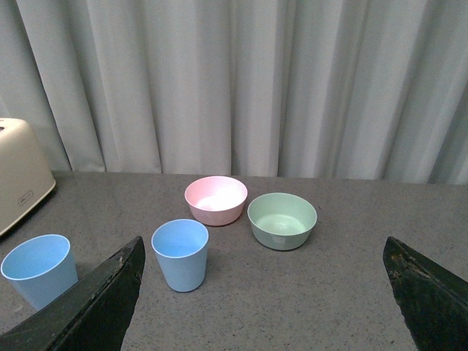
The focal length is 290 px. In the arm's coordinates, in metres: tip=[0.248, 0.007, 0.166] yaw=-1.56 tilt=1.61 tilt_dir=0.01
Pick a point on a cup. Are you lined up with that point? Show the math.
Cup: at (179, 241)
Spot straight below the gripper: below the picture
Gap right in the picture ≈ -0.099 m
Gap up in the picture ≈ 0.270 m
Picture right, in the arm's axes = (cos(yaw), sin(yaw)) = (cos(-1.56), sin(-1.56)) = (0.011, -1.000)
Picture up, in the arm's axes = (-sin(yaw), cos(yaw)) = (1.000, 0.011)
Move = gap right * picture right + gap up * picture up = -0.099 * (0.011, -1.000) + 0.270 * (1.000, 0.011) = (0.269, 0.102) m
New position = tip + move = (0.248, 0.007) + (0.269, 0.102) = (0.517, 0.109) m
Length of the move = sqrt(0.269^2 + 0.102^2) = 0.288 m
Lined up (within 0.02 m)? 0.288 >= 0.02, so no
